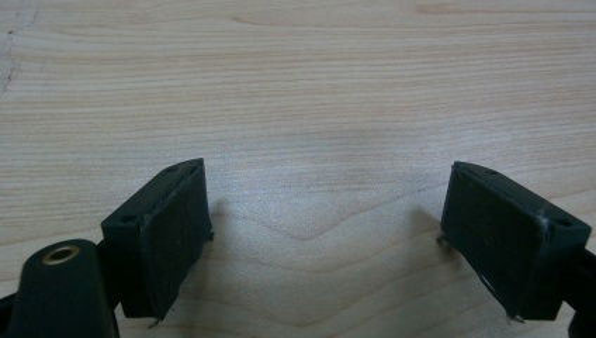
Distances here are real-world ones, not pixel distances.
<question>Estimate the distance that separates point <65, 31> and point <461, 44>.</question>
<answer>Roughly 18.2 centimeters.</answer>
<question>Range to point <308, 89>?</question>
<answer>Roughly 12.5 centimeters.</answer>
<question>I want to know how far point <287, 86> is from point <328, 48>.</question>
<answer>Roughly 2.8 centimeters.</answer>
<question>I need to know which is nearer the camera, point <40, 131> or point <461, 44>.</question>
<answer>Point <40, 131>.</answer>
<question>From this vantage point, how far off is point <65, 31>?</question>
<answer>Roughly 13.9 centimeters.</answer>
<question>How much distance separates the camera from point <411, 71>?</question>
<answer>Roughly 13.0 centimeters.</answer>
